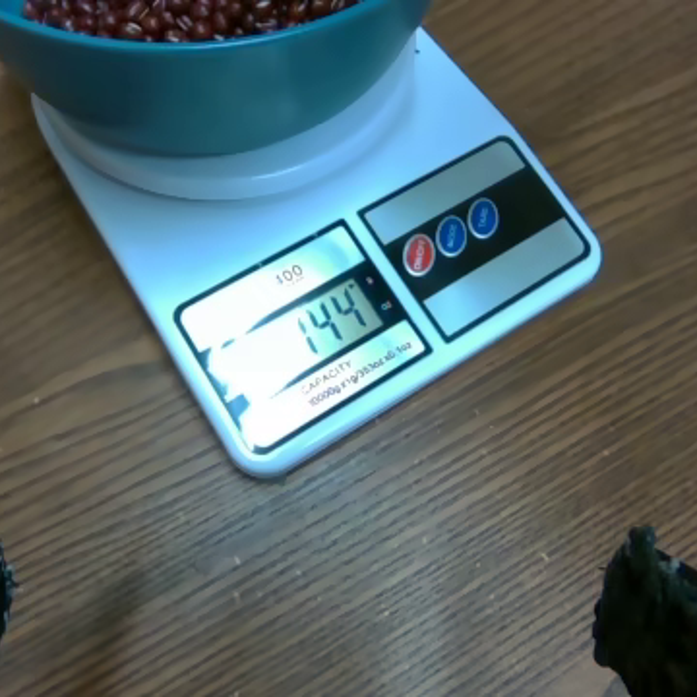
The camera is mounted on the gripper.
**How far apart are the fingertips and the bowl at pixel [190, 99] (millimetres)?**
120 mm

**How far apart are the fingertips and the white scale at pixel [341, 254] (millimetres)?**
137 mm

